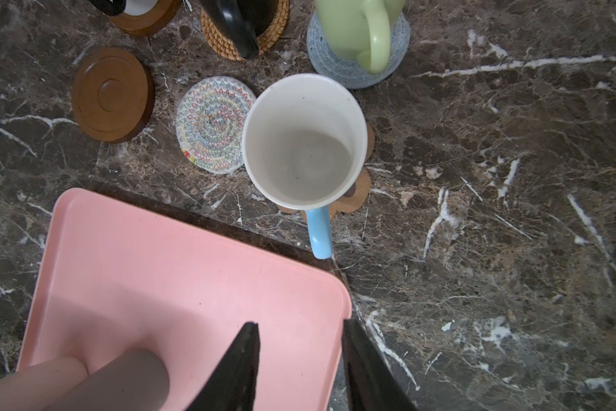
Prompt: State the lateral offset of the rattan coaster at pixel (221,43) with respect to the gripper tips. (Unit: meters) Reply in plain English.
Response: About 0.091 meters left, I think.

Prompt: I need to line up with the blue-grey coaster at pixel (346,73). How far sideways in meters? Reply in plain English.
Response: 0.053 meters right, roughly.

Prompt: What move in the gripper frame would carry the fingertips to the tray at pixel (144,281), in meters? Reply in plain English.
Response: The gripper should go 0.189 meters left, 0.124 meters down and 0.155 meters forward.

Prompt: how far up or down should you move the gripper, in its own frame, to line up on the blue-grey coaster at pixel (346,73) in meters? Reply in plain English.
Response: 0.088 meters up relative to the gripper axis.

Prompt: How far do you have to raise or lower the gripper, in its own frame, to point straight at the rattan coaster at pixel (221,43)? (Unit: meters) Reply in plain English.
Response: It's 0.117 meters up.

